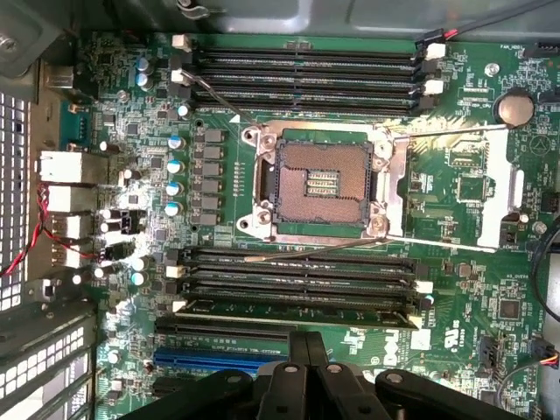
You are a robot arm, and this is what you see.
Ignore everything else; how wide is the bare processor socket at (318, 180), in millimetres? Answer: About 57 millimetres across.
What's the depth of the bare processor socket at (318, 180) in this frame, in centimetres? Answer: Close to 21.5 centimetres.
